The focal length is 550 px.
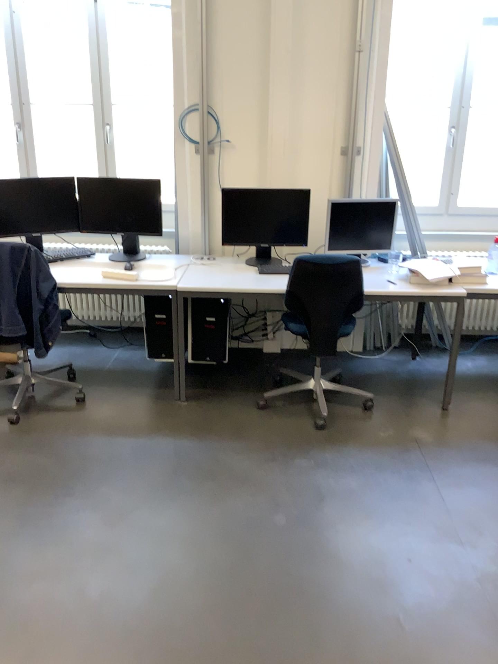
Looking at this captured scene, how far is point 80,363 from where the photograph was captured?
383 centimetres

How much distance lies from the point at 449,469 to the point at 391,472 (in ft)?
0.94

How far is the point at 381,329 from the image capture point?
13.6 ft

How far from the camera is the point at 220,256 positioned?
381 cm

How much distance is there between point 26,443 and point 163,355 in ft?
3.42

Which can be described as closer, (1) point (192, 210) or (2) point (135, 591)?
(2) point (135, 591)

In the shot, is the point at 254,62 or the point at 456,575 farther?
the point at 254,62

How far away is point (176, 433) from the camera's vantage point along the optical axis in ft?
9.78

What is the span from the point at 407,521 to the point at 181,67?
2.98 m

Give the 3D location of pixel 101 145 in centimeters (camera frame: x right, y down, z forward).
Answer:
(-113, -139, 427)

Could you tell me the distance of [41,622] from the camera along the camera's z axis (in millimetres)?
1827

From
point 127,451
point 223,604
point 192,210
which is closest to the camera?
point 223,604

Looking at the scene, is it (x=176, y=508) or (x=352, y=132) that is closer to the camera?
(x=176, y=508)

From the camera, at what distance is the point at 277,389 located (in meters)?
3.38

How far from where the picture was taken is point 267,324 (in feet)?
13.3

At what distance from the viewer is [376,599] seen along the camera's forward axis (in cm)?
193

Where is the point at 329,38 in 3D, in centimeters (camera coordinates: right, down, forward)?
(51, -178, 344)

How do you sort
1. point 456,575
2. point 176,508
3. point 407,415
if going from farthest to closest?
1. point 407,415
2. point 176,508
3. point 456,575

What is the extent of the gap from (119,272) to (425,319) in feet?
7.03

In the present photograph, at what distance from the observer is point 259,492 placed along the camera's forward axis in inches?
98.1

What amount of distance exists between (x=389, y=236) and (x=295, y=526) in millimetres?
2054

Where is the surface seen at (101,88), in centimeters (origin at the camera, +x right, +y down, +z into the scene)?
(-111, -179, 418)

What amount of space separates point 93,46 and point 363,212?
2.36 metres
